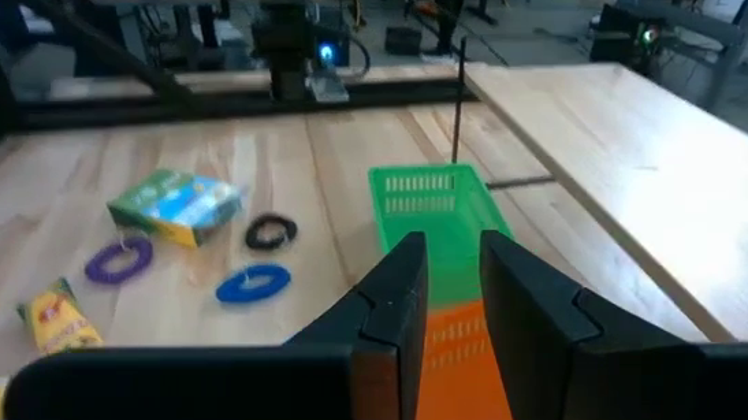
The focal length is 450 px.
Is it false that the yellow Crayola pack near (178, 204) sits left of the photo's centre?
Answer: no
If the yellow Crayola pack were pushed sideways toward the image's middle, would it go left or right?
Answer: right
